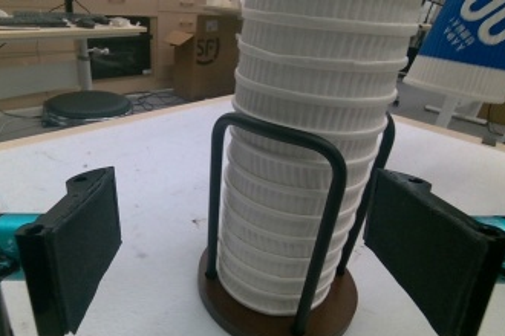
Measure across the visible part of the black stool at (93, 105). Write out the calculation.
Physical size ~ 31.3 cm
Edges: (43, 113), (129, 100)
Apparent size = sqrt((129 - 43)**2 + (113 - 100)**2) = 87 px
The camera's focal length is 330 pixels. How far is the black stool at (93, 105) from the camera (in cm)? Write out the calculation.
Distance from the camera = focal length * physical size / apparent size = 330 * 31.3 / 87 = 118.7 cm
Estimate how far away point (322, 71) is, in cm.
12.9
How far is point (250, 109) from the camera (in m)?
0.153
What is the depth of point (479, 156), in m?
0.488
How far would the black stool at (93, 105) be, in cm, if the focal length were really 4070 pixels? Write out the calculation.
Distance from the camera = focal length * physical size / apparent size = 4070 * 31.3 / 87 = 1464.3 cm
